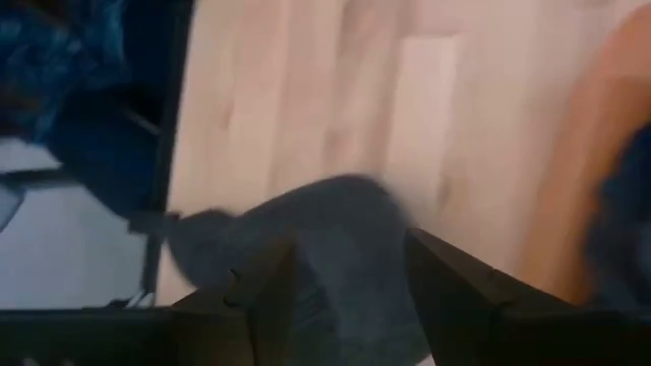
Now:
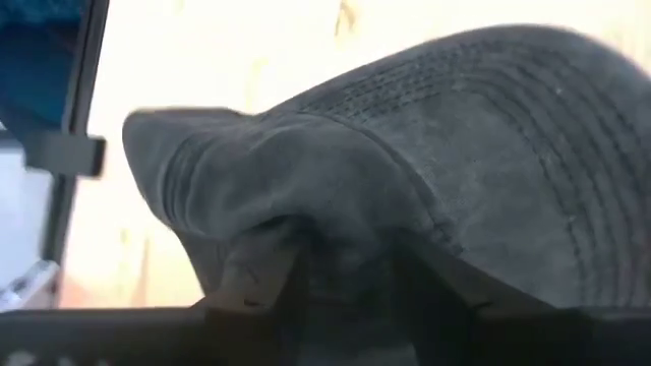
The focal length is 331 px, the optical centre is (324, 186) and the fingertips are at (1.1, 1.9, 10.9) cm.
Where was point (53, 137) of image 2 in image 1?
[146, 214]
